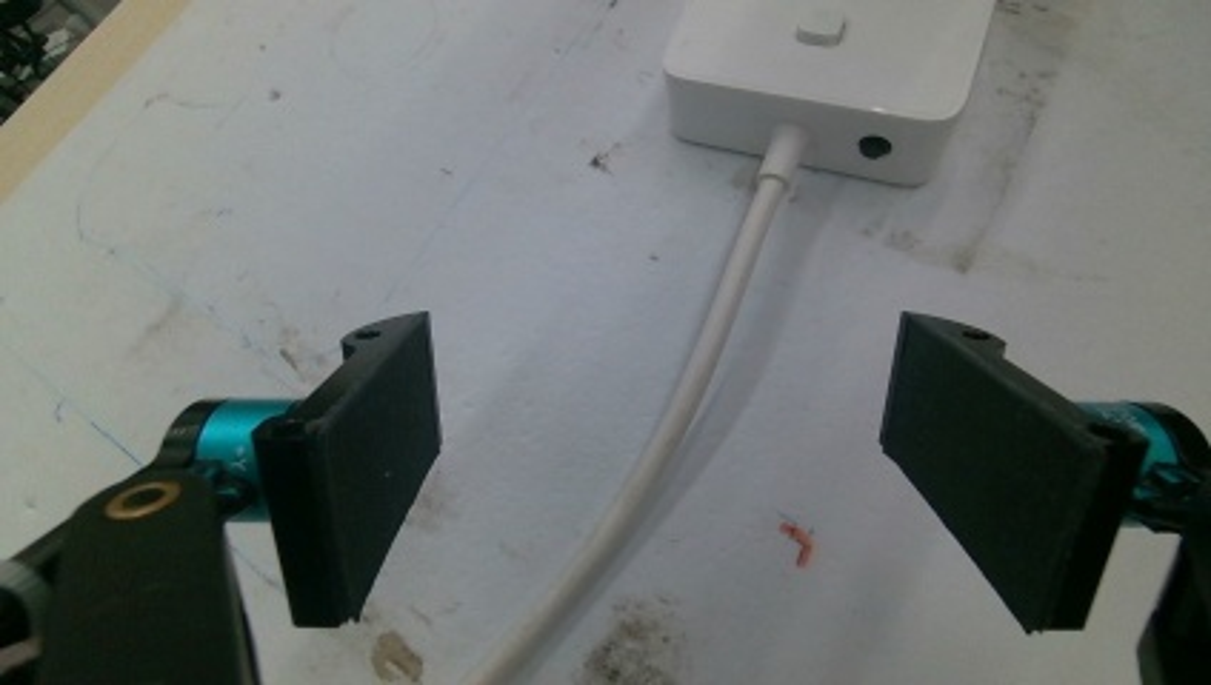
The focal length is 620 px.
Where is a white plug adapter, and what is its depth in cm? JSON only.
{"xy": [852, 69], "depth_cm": 17.4}
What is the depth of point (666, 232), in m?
0.200
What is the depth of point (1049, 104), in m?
0.191
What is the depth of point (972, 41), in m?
0.171
